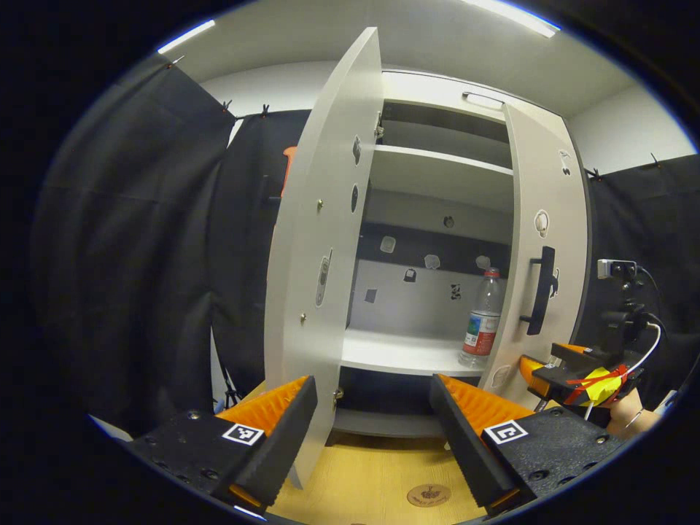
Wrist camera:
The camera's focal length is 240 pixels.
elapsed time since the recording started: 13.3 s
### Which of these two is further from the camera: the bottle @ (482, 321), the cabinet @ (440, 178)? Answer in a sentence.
Between the bottle @ (482, 321) and the cabinet @ (440, 178), the more distant from the lens is the cabinet.

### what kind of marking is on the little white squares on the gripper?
a black and white tag pattern

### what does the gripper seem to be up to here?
it seems to be reaching towards an open cabinet, maybe to get or place something on a shelf.

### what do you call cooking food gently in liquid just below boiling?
simmering

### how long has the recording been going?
it's been going for 13.3 seconds.

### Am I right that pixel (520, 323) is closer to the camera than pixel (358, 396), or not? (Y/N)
Y

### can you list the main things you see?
there's an open cabinet with shelves, a plastic bottle, black curtains, grippers with orange parts and a wooden surface.

